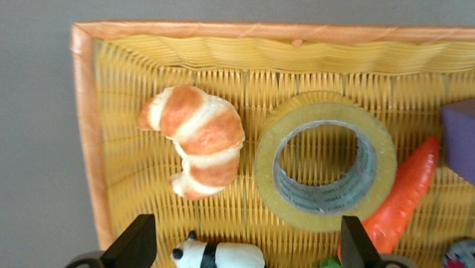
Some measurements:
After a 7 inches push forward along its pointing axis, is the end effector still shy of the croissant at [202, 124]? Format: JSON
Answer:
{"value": false}
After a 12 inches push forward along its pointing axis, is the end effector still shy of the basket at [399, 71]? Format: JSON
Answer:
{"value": false}
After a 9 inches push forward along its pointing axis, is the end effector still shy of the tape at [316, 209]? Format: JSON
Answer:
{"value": false}
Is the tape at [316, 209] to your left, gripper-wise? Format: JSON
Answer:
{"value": false}
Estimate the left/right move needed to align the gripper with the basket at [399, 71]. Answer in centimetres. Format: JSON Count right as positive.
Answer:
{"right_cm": 12.4}
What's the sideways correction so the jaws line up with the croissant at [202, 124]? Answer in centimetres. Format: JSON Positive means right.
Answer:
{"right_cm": -4.1}
